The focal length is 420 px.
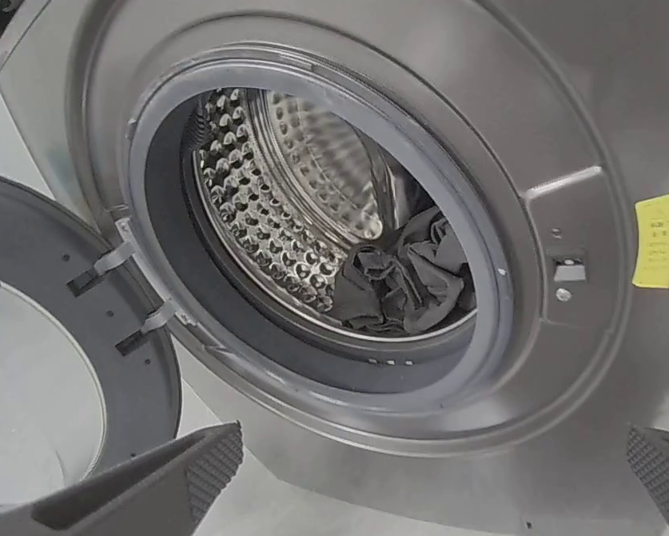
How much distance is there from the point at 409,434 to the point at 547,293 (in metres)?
0.230

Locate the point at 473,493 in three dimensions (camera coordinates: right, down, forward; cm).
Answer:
(14.0, 24.8, 40.7)

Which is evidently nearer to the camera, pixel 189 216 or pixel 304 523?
pixel 189 216

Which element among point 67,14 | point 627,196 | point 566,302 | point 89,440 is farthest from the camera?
point 89,440

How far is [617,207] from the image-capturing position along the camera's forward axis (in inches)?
6.14

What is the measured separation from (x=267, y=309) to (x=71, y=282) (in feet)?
0.647

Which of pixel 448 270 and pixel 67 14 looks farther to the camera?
pixel 448 270

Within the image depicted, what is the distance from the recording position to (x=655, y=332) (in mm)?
184

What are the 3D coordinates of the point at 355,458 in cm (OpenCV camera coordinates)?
(1.8, 22.3, 47.2)

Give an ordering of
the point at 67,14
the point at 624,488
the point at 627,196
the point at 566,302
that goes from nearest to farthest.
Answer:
1. the point at 627,196
2. the point at 566,302
3. the point at 67,14
4. the point at 624,488

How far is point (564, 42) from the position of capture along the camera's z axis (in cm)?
12.4

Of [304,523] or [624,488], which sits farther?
[304,523]

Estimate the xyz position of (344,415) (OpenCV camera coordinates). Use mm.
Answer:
(7, 151, 420)

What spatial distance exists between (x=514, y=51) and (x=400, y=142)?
69 mm

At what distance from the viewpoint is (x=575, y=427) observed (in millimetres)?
266

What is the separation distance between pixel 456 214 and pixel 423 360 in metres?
0.207

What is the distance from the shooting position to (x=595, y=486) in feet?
1.015

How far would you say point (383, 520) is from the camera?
0.581 m

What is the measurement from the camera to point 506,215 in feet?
0.633

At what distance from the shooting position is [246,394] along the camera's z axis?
48.3 centimetres

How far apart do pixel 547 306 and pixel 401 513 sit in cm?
47.6

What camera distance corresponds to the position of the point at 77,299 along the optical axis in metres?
0.373

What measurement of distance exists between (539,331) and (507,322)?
0.021 meters
